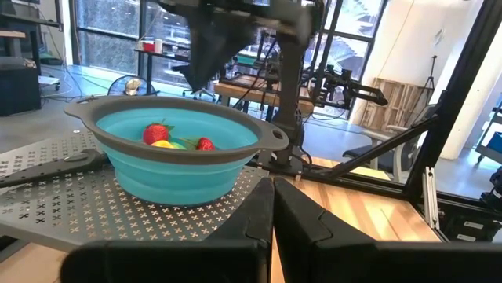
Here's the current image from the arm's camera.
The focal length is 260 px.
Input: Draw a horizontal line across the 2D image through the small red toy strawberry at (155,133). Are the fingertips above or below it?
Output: The fingertips appear below the small red toy strawberry at (155,133) in the 2D image.
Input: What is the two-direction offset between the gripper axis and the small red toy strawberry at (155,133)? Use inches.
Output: It's 5.1 in to the left and 1.5 in down.
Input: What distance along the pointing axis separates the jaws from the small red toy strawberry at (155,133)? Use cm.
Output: About 20.2 cm, forward only.
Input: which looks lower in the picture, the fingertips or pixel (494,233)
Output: In the picture, pixel (494,233) appears lower than the fingertips.
